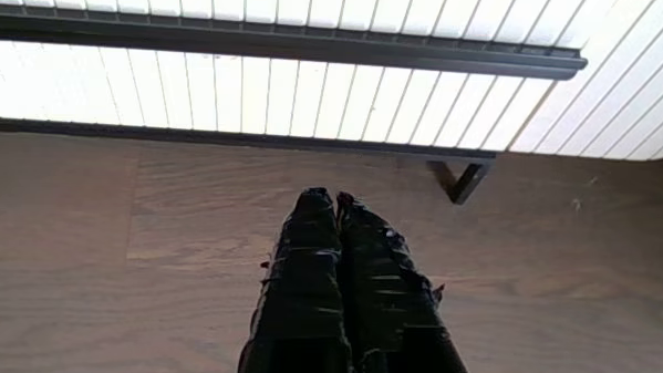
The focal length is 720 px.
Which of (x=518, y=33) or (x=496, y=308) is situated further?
(x=496, y=308)

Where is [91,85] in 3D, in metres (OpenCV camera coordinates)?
(-0.188, -0.078, 0.552)

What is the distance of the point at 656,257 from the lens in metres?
0.745

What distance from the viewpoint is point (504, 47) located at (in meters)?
0.500

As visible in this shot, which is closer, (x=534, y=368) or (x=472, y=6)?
(x=472, y=6)

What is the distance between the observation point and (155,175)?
0.694 metres

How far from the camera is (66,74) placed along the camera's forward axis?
21.28 inches

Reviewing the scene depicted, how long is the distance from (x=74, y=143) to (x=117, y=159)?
0.155ft

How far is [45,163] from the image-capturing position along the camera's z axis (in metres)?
0.686

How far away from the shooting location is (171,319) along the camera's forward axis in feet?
2.133

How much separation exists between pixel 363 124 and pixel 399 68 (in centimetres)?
9.3

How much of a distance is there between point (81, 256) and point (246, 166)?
7.28 inches

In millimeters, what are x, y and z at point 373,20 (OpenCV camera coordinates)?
(26, -107, 482)

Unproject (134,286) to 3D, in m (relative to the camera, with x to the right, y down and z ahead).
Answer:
(-0.185, 0.093, 0.652)

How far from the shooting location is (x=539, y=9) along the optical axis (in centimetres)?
47.3

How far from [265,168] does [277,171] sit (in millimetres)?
13

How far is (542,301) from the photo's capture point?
0.711m

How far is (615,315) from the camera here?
0.714m

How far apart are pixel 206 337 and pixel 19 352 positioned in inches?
6.72

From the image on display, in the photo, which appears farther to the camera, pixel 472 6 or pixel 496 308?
pixel 496 308

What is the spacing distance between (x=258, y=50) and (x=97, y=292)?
0.962ft
